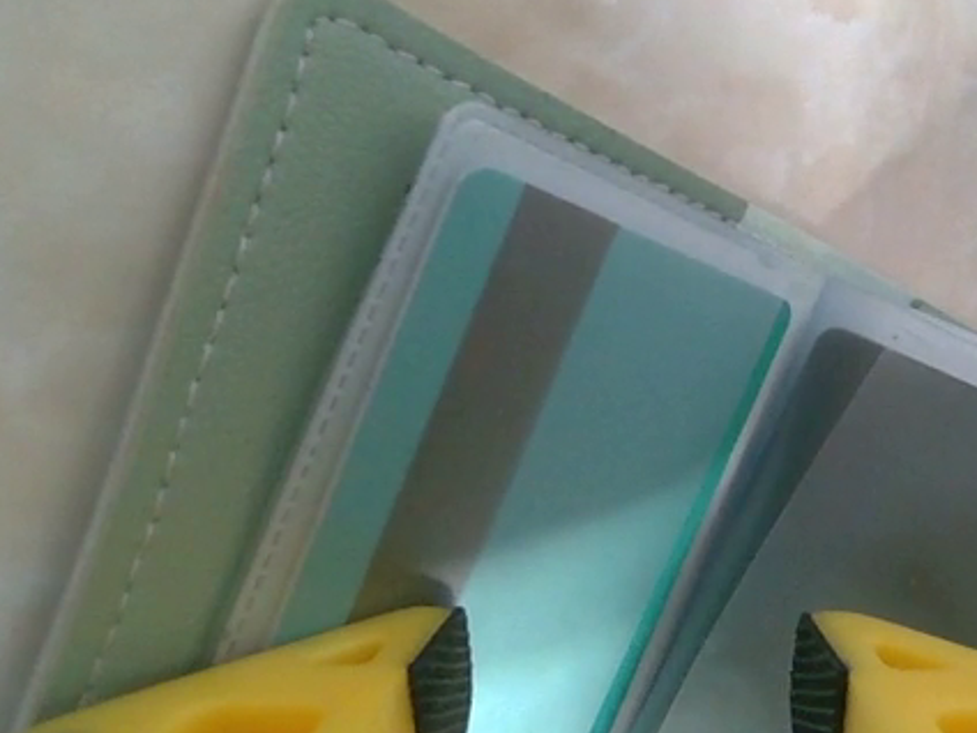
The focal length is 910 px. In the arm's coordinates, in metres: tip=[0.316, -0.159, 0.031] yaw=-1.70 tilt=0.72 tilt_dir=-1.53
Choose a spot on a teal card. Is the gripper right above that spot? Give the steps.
Teal card: pixel (591, 406)
Where the gripper would land: (551, 591)
Error right in the picture ≈ 0.006 m
Error up in the picture ≈ 0.022 m
Picture right, in the arm's axes = (cos(yaw), sin(yaw)) = (cos(-1.70), sin(-1.70)) = (-0.129, -0.992)
Picture up, in the arm's axes = (-sin(yaw), cos(yaw)) = (0.992, -0.129)
Move = error right × picture right + error up × picture up = 0.006 × (-0.129, -0.992) + 0.022 × (0.992, -0.129) = (0.021, -0.009) m
New position = tip + move = (0.316, -0.159) + (0.021, -0.009) = (0.337, -0.168) m
Distance to move = √(0.021² + (-0.009)²) = 0.023 m
Lined up (within 0.02 m)? 0.023 ≥ 0.02, so no
